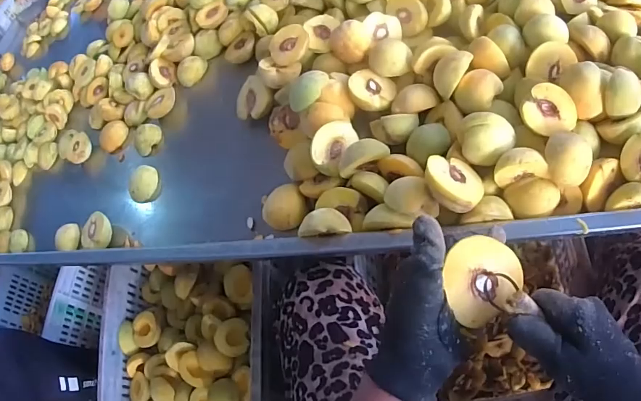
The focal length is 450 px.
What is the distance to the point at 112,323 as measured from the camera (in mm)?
777

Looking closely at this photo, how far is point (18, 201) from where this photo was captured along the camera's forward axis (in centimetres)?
88.7

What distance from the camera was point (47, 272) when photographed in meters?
1.10

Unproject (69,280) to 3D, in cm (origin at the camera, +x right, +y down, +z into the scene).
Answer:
(-58.3, 17.3, 89.1)

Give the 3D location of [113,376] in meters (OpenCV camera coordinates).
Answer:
(-0.408, 0.323, 0.734)

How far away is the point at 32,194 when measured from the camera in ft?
2.86

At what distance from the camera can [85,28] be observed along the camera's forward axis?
1.17 m

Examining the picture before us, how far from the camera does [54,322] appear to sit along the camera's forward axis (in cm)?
84.3

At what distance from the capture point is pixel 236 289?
0.76 meters

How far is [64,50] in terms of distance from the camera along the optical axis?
1.20 metres

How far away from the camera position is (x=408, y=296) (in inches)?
12.64

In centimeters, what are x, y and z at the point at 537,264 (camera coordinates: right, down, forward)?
(37.9, 11.3, 71.1)
